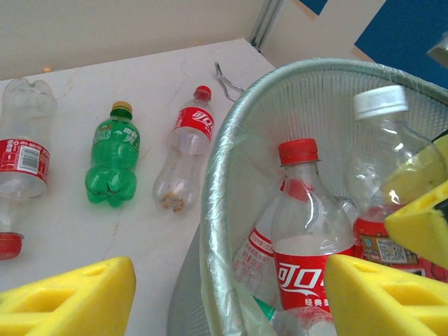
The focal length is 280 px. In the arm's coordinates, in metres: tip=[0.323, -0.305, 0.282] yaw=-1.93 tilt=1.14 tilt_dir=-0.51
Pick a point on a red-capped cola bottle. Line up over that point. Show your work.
Red-capped cola bottle: pixel (305, 235)
Spot straight below the gripper: (229, 270)
Gap right in the image ≈ 0.082 m
Gap up in the image ≈ 0.054 m
Image right, in the arm's axes = (cos(yaw), sin(yaw)) = (cos(-1.93), sin(-1.93)) = (-0.352, -0.936)
Image up, in the arm's axes = (-sin(yaw), cos(yaw)) = (0.936, -0.352)
Move = gap right · image right + gap up · image up = 0.082 · (-0.352, -0.936) + 0.054 · (0.936, -0.352) = (0.022, -0.096) m
Goal = tip + move = (0.323, -0.305) + (0.022, -0.096) = (0.345, -0.401) m
Length of the move = √(0.022² + (-0.096)²) = 0.098 m
Lined up already (within 0.02 m)? 0.098 ≥ 0.02, so no
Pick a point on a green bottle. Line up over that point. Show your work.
Green bottle: pixel (112, 161)
Spot straight below the gripper: (229, 270)
Gap right in the image ≈ -0.084 m
Gap up in the image ≈ 0.187 m
Image right, in the arm's axes = (cos(yaw), sin(yaw)) = (cos(-1.93), sin(-1.93)) = (-0.352, -0.936)
Image up, in the arm's axes = (-sin(yaw), cos(yaw)) = (0.936, -0.352)
Move = gap right · image right + gap up · image up = -0.084 · (-0.352, -0.936) + 0.187 · (0.936, -0.352) = (0.205, 0.013) m
Goal = tip + move = (0.323, -0.305) + (0.205, 0.013) = (0.528, -0.292) m
Length of the move = √(0.205² + 0.013²) = 0.205 m
Lined up already (within 0.02 m)? 0.205 ≥ 0.02, so no
